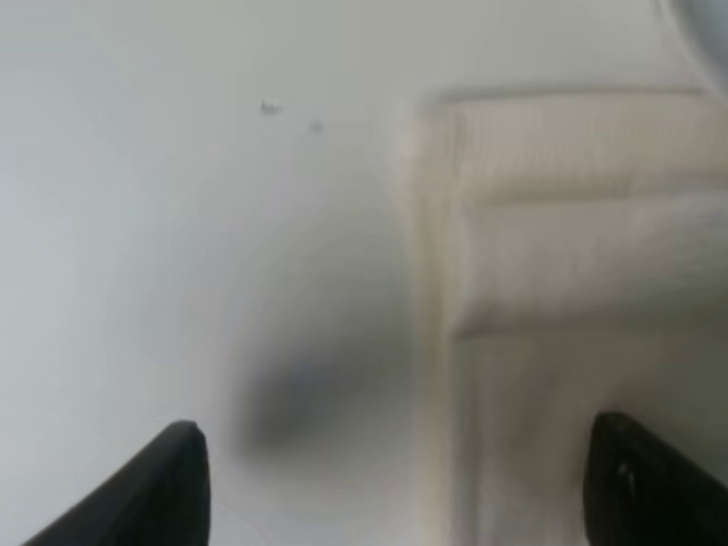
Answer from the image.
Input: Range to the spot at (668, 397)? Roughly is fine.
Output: 128 mm
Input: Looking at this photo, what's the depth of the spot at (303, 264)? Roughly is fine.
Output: 132 mm
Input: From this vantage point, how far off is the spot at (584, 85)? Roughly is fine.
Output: 123 mm
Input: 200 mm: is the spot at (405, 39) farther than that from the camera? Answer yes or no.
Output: no
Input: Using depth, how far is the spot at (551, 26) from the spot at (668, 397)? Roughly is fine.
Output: 70 mm
